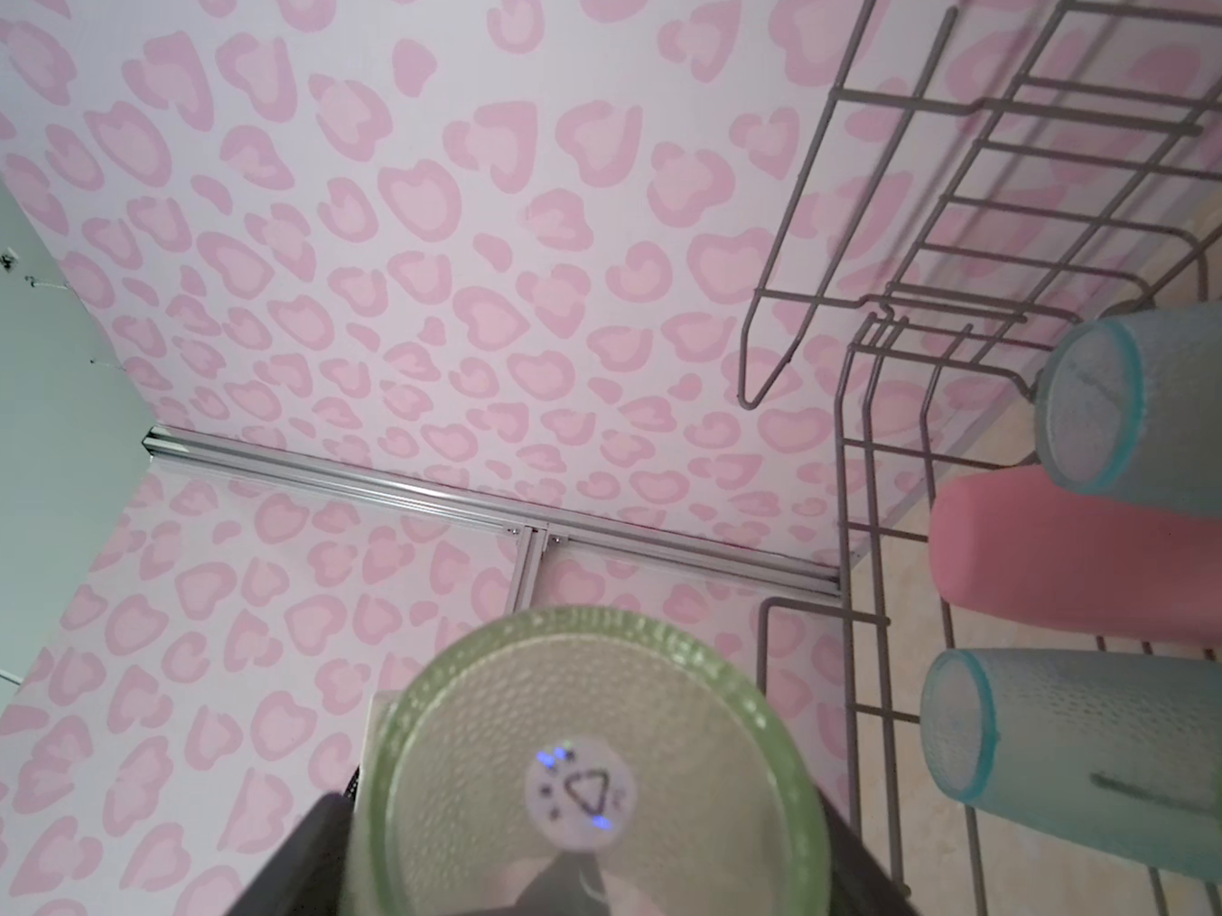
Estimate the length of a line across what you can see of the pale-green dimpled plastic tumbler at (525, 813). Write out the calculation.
Actual span ≈ 5.5 cm
Edges: (353, 813), (822, 813)
Span in pixels = 822 − 353 = 469 px
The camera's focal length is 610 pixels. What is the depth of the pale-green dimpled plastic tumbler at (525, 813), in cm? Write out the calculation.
Distance from the camera = focal length × actual span / span in pixels = 610 × 5.5 / 469 = 7.2 cm
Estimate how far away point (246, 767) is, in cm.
67.3
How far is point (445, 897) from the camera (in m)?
0.066
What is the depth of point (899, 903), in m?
0.070
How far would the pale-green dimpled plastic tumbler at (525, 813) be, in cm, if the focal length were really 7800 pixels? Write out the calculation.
Distance from the camera = focal length × actual span / span in pixels = 7800 × 5.5 / 469 = 91.5 cm
